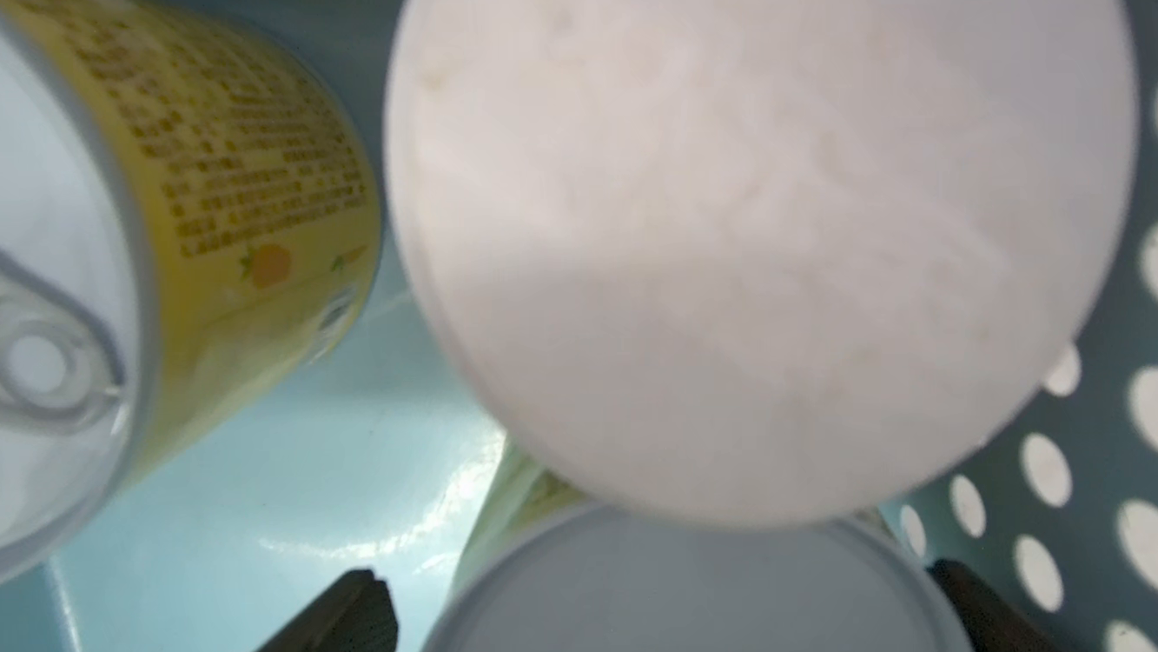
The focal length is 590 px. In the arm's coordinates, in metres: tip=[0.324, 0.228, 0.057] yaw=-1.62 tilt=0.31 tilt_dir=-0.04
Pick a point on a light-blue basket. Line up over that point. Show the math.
Light-blue basket: at (342, 476)
Where the gripper would land: (652, 597)
Offset right in the picture ≈ -0.071 m
Offset up in the picture ≈ -0.001 m
Picture right, in the arm's axes = (cos(yaw), sin(yaw)) = (cos(-1.62), sin(-1.62)) = (-0.049, -0.999)
Picture up, in the arm's axes = (-sin(yaw), cos(yaw)) = (0.999, -0.049)
Move = offset right × picture right + offset up × picture up = -0.071 × (-0.049, -0.999) + (-0.001) × (0.999, -0.049) = (0.002, 0.071) m
Goal = tip + move = (0.324, 0.228) + (0.002, 0.071) = (0.326, 0.299) m
Length of the move = √(0.002² + 0.071²) = 0.071 m
Lined up before moving (within 0.02 m)? 0.071 ≥ 0.02, so no
